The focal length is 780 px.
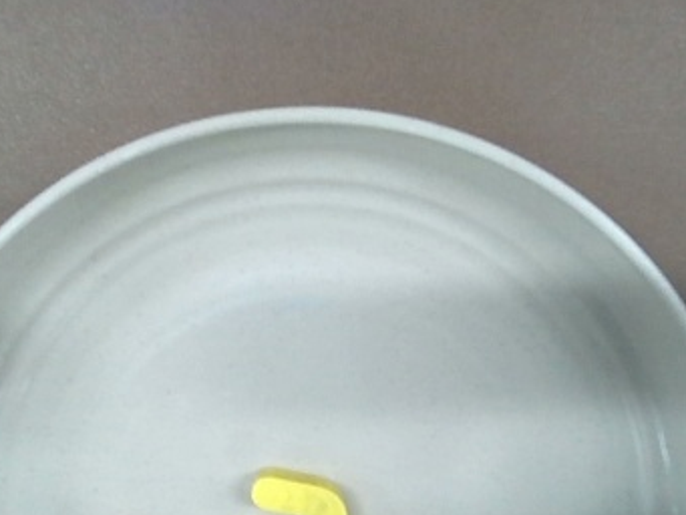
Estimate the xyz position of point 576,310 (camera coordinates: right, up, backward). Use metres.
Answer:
(0.054, -0.013, -0.182)

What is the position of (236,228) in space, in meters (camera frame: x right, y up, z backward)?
(-0.025, 0.006, -0.182)

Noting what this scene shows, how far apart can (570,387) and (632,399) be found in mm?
14

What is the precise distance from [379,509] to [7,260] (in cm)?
10.7

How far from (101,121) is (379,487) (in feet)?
0.369

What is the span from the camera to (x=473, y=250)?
183mm

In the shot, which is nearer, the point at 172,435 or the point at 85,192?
the point at 85,192

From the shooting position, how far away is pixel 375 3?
19.0 cm

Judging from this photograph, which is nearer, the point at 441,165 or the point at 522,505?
the point at 441,165

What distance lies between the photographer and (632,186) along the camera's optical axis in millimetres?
195

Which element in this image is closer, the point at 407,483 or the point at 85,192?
the point at 85,192

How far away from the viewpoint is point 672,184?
0.195 metres

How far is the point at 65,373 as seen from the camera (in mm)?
184

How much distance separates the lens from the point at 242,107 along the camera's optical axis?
190mm

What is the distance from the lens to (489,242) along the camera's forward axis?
181mm

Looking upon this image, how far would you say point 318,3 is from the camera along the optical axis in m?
0.189

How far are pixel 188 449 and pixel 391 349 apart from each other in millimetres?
56

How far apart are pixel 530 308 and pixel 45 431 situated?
121 mm

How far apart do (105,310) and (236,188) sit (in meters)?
0.043

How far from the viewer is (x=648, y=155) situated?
0.195m

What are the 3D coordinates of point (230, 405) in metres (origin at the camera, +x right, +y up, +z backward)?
(-0.028, -0.037, -0.188)
